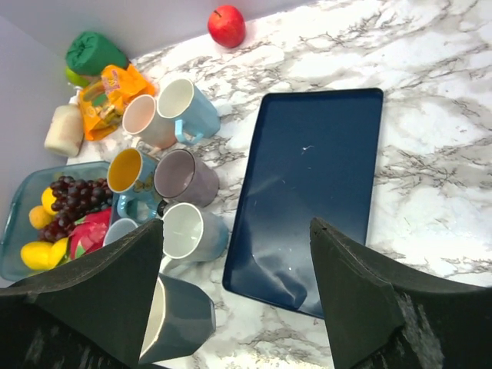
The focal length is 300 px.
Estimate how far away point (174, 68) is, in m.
0.73
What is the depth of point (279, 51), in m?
0.60
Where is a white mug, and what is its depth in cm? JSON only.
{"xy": [142, 122], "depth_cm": 63.3}
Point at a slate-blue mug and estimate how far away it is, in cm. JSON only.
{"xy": [183, 104], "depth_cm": 56.7}
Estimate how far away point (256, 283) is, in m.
0.48
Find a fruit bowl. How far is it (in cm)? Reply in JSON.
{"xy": [19, 232], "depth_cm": 71.6}
